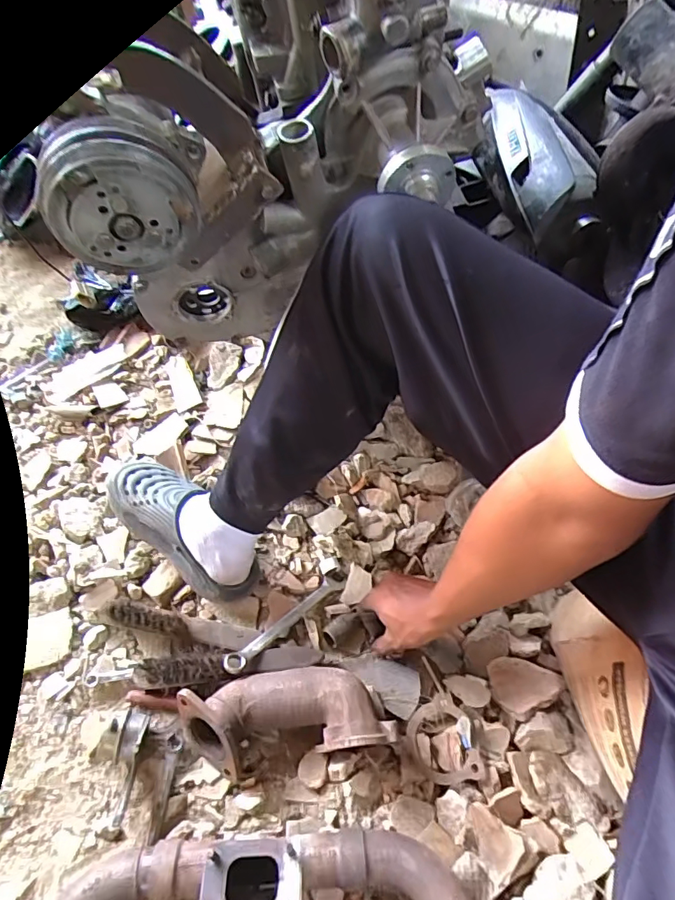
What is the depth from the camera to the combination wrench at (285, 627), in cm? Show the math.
Opposite edges: (224, 670), (339, 582)
Physical size across the view ≈ 19.7 cm
Size in the image = √((339 - 224)² + (670 - 582)²) = 145 px
Focal length ≈ 490 px
Depth = focal length · physical size / size in the image = 490 · 19.7 / 145 = 66.6 cm
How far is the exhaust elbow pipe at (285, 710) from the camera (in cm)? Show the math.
Opposite edges: (189, 741), (371, 694)
Physical size across the view ≈ 22.1 cm
Size in the image = √((371 - 189)² + (741 - 694)²) = 188 px
Depth = focal length · physical size / size in the image = 490 · 22.1 / 188 = 57.6 cm
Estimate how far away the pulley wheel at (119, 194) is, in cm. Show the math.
Opposite edges: (36, 198), (198, 198)
Physical size across the view ≈ 13.8 cm
Size in the image = 198 - 36 = 162 px
Depth = focal length · physical size / size in the image = 490 · 13.8 / 162 = 41.7 cm
